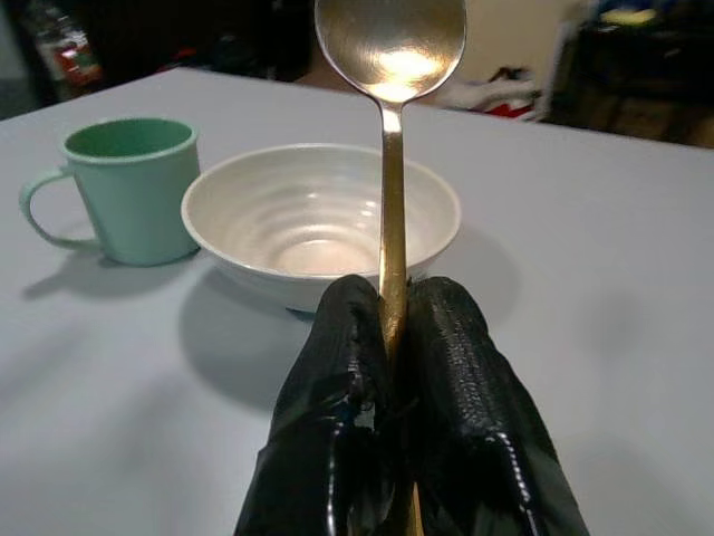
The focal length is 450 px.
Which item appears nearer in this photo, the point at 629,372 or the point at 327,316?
the point at 327,316

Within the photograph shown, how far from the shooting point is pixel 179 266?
12.31 inches

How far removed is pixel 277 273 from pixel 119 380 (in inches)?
4.28

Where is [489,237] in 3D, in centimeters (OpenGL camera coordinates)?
(10.2, 2.1, -35.1)

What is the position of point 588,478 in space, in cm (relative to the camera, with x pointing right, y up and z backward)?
(10.2, -9.4, -20.0)

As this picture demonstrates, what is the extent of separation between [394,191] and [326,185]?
0.702ft

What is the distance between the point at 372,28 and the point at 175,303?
0.706 ft

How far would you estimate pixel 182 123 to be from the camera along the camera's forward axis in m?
0.32

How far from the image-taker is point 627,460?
207 mm

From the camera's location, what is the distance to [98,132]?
0.31 metres

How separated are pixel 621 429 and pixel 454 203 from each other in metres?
0.14

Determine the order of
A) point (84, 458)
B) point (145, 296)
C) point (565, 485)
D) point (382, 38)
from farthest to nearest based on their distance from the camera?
point (145, 296)
point (84, 458)
point (382, 38)
point (565, 485)

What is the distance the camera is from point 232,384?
237mm

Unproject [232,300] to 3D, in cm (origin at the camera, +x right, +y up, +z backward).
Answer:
(-7.9, -2.3, -28.6)

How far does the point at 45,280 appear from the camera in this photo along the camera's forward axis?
300mm

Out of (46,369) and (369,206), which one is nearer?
(46,369)

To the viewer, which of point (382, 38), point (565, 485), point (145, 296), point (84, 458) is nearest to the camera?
point (565, 485)

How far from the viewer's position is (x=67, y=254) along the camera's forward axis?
0.32 metres

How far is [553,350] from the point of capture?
26.0 cm

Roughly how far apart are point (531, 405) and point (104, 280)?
307mm

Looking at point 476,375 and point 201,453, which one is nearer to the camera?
point 476,375

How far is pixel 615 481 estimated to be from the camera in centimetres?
19.9

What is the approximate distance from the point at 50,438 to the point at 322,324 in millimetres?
204
